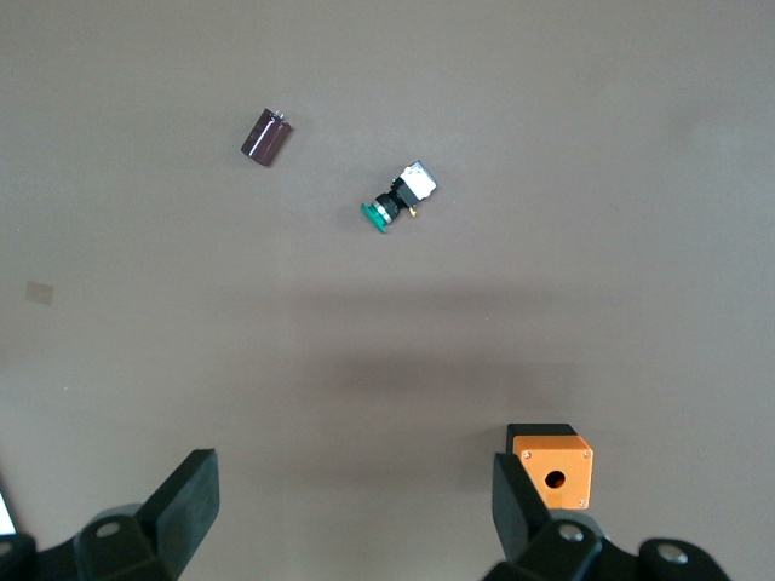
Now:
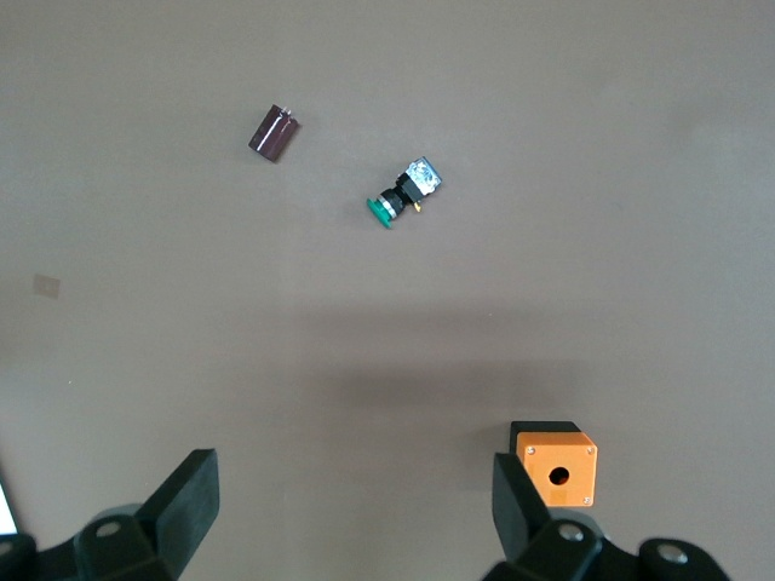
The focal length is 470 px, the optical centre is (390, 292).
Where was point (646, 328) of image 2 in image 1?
[642, 331]
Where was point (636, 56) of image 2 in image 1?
[634, 56]
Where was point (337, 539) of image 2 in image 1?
[335, 540]
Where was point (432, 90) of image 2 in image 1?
[427, 92]
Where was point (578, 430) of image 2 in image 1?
[574, 433]
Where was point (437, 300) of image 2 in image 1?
[433, 305]
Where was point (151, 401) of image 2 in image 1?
[148, 406]
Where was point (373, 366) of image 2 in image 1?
[369, 370]
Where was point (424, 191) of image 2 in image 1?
[419, 196]
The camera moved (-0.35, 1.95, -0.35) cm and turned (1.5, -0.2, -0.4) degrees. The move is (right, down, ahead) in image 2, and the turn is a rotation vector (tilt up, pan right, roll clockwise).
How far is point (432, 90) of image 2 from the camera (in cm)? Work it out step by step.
Match in image 1: (427, 92)
Lens distortion: small
Without the rotation = (427, 92) rotated by (-1.5, 0.2, 0.4) degrees = (430, 107)
Disparity in y = 107 − 90 = 17 px
Pixels from centre = 107 − 292 = -185 px
Depth = (focal length × move down − pixels from centre × move ahead) ÷ disparity = (470 × 1.95 − (-185) × (-0.35)) ÷ 17 = (916.5 − 64.75) ÷ 17 = 851.75 ÷ 17 = 50.1 cm
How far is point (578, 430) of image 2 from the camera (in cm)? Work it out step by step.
Match in image 1: (574, 433)
Lens distortion: small
Without the rotation = (574, 433) rotated by (-1.5, 0.2, 0.4) degrees = (576, 448)
Disparity in y = 448 − 430 = 18 px
Pixels from centre = 448 − 292 = 156 px
Depth = (focal length × move down − pixels from centre × move ahead) ÷ disparity = (470 × 1.95 − 156 × (-0.35)) ÷ 18 = (916.5 − (-54.6)) ÷ 18 = 971.1 ÷ 18 = 54.0 cm
